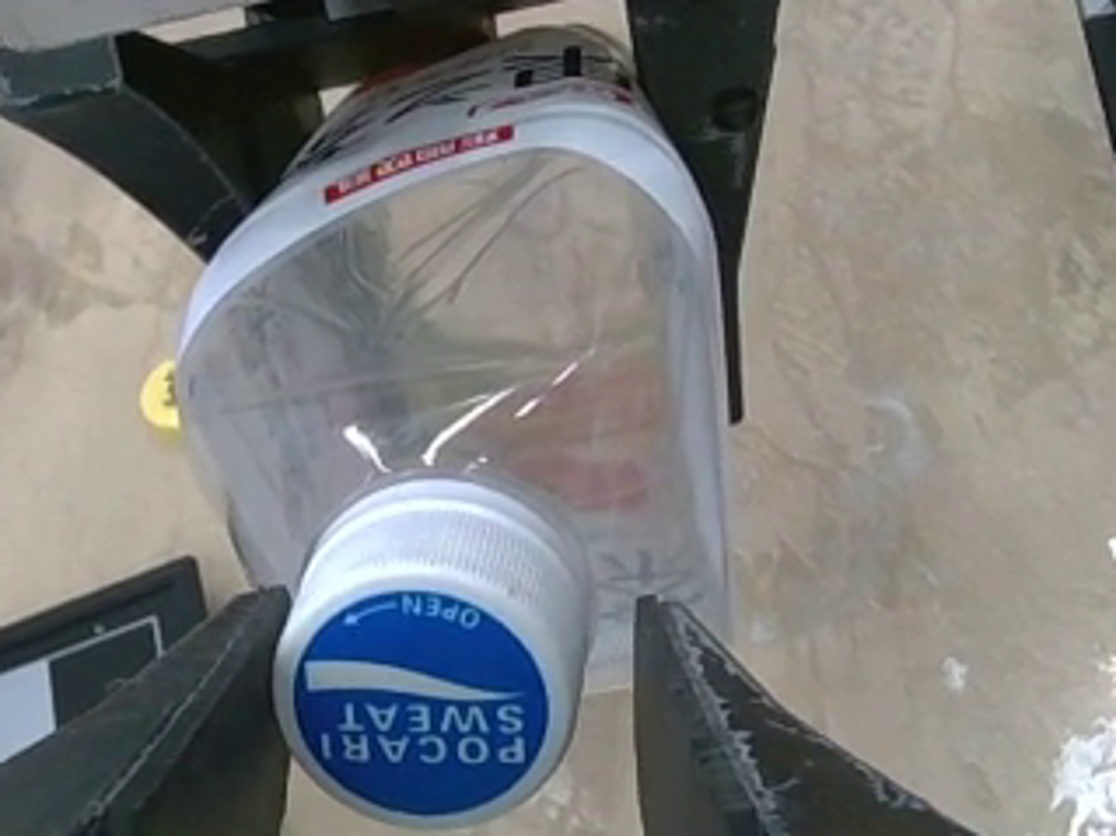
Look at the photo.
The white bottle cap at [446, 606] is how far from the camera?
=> Around 12.6 centimeters.
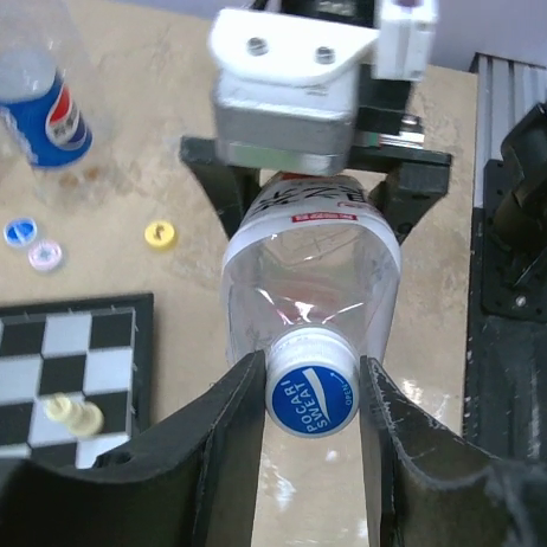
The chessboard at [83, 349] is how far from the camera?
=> Around 38.1 centimeters.
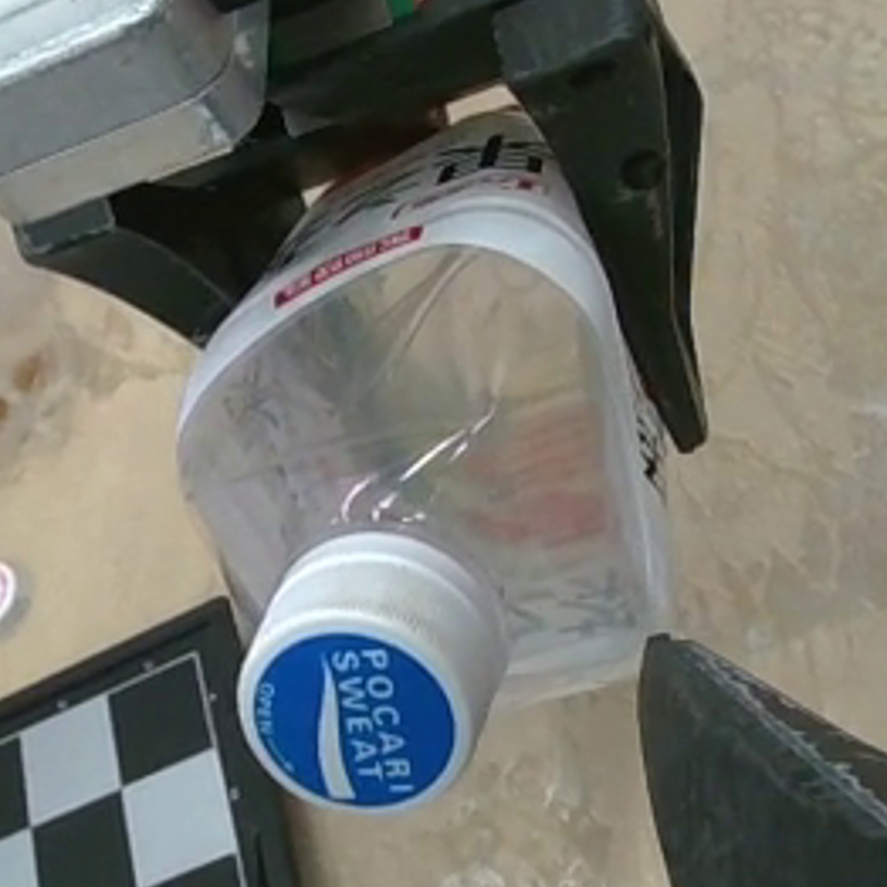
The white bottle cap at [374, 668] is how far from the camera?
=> Around 15.5 centimeters.
